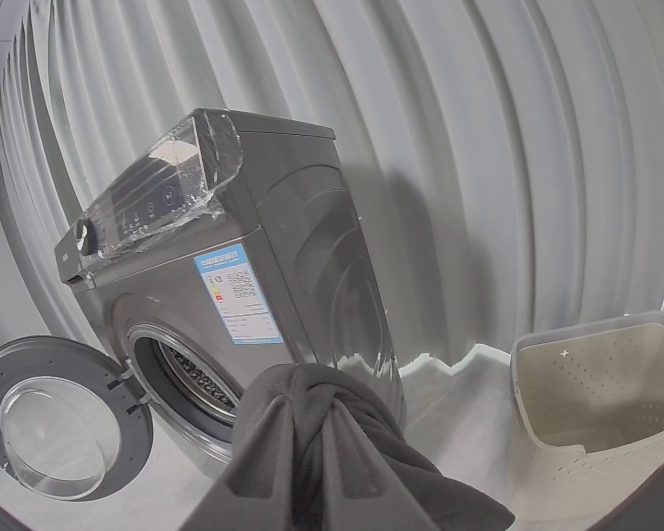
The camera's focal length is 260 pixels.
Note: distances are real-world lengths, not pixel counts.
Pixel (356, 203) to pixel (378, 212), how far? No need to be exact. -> 8 cm
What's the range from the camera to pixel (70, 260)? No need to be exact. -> 37 cm
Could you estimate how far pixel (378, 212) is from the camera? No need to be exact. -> 78 cm
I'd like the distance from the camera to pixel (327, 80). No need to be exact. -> 64 cm
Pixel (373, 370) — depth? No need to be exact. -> 49 cm
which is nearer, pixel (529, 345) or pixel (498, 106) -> pixel (529, 345)
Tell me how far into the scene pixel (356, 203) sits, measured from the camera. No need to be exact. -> 74 cm
